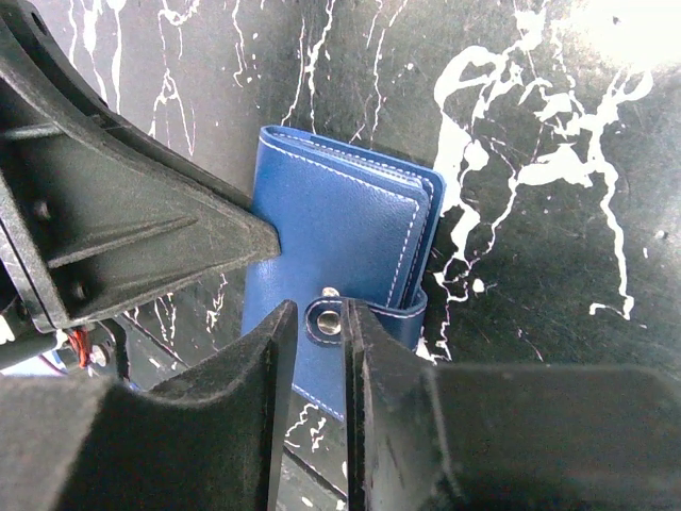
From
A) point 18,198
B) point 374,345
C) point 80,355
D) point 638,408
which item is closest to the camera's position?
point 638,408

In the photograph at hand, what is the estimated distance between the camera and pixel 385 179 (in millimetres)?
132

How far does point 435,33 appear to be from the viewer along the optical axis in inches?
4.97

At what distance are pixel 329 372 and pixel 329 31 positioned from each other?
128 mm

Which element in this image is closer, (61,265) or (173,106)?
(61,265)

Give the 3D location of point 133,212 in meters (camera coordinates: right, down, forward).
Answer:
(-0.072, -0.016, 0.144)

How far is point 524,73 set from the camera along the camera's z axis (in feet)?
0.381

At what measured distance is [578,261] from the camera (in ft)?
0.401

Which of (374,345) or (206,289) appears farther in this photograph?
(206,289)

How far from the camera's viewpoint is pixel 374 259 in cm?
14.3

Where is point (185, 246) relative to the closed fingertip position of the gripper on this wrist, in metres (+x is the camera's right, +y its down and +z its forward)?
(-0.050, -0.022, 0.007)

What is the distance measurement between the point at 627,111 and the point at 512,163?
30mm

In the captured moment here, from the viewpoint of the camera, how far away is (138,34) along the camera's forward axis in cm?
20.5

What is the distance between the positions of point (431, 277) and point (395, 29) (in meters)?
0.084

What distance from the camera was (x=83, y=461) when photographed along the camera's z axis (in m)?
0.030

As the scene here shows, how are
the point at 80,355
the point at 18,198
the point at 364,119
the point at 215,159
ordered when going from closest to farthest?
the point at 18,198 < the point at 364,119 < the point at 215,159 < the point at 80,355

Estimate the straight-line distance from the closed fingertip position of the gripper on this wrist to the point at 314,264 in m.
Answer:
0.018

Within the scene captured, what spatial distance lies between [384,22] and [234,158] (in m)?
0.090

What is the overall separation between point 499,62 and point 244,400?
112 mm

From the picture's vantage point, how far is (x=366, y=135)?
0.150m

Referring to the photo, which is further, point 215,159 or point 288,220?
point 215,159

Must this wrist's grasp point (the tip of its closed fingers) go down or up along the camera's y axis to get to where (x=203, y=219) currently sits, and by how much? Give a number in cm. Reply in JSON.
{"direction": "up", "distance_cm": 3.1}

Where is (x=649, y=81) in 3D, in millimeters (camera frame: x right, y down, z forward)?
(75, -44, 101)

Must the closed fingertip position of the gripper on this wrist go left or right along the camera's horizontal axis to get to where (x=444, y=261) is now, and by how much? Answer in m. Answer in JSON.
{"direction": "right", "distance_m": 0.044}

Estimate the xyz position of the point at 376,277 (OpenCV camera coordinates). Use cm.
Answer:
(1.2, 0.6, 14.4)

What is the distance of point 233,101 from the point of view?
0.182m

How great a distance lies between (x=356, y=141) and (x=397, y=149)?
17mm
